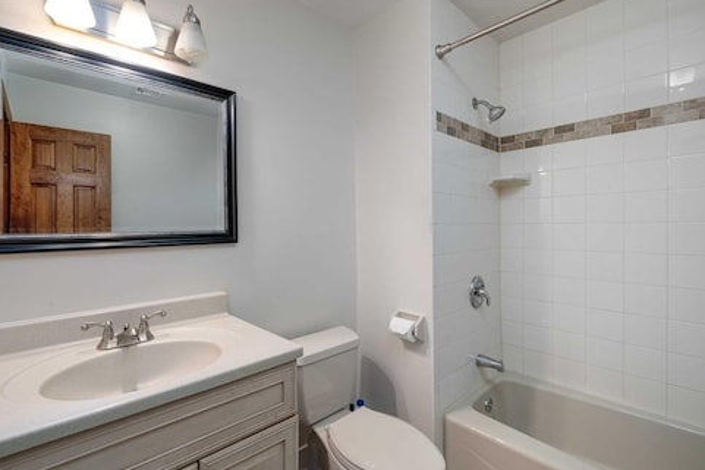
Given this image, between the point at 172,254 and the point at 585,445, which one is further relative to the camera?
the point at 585,445

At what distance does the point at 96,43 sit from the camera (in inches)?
41.5

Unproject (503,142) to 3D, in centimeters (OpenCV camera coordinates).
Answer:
(91, -57, 213)

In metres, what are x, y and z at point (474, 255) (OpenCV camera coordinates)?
(0.65, 0.11, 1.90)

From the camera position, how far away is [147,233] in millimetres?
1165

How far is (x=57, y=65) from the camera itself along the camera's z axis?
3.23 ft

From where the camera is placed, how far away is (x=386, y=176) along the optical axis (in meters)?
1.79

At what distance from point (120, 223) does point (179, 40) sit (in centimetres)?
70

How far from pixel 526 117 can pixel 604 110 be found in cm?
35

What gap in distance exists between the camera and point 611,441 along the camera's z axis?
176 cm

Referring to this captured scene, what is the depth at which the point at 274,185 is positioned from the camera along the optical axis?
155 centimetres

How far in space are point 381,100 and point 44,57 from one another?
1395 millimetres

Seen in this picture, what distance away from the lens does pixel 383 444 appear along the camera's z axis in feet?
4.11

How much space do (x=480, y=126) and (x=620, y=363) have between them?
141 centimetres

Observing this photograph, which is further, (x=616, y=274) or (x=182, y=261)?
(x=616, y=274)

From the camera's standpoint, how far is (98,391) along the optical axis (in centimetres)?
96

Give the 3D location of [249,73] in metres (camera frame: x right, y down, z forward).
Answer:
(-0.46, -0.72, 1.45)

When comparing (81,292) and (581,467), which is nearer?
(81,292)

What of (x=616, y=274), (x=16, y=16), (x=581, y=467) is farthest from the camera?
(x=616, y=274)

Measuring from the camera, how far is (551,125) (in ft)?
6.44

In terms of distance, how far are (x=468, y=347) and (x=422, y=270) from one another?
0.56m

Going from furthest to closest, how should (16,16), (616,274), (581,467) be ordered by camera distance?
1. (616,274)
2. (581,467)
3. (16,16)

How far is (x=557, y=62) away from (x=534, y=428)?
6.64 feet
